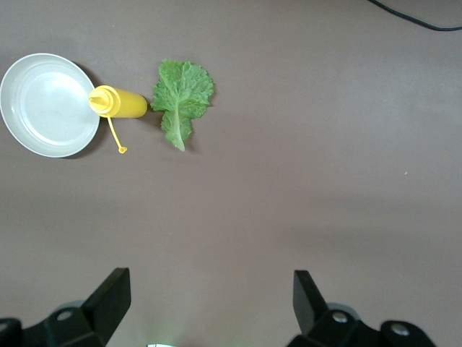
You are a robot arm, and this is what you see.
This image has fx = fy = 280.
> In a straight line, how far is the green lettuce leaf at pixel (183, 90) from the fingertips?
~443 mm.
> Fingertips to the yellow squeeze bottle at pixel (112, 103), what's the distance?
~350 mm.
